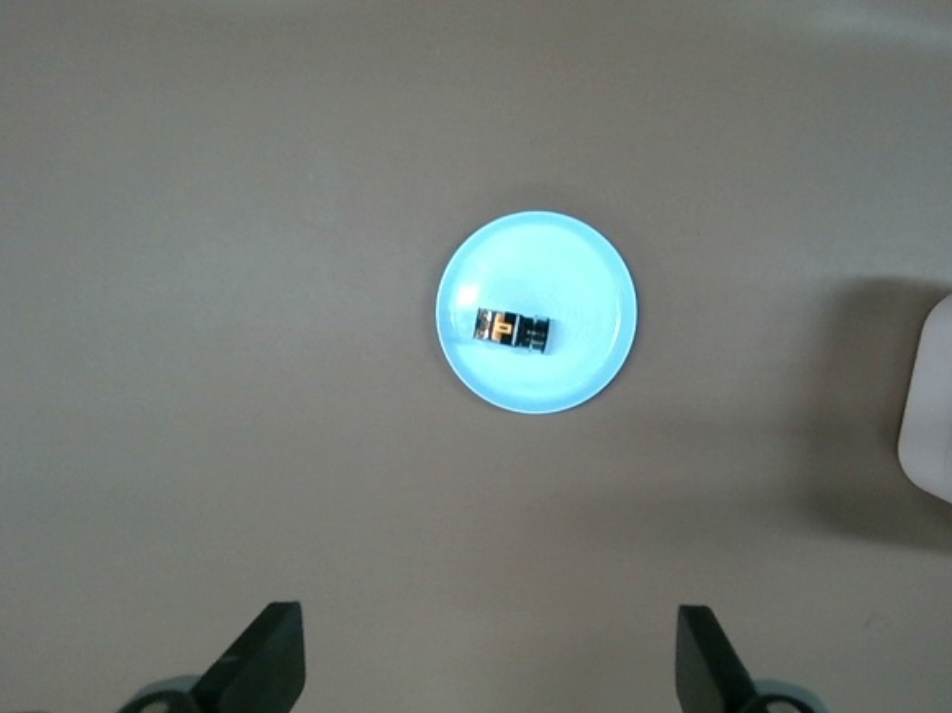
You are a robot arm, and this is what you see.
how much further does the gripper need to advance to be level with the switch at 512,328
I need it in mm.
413
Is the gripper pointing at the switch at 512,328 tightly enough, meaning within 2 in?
No.
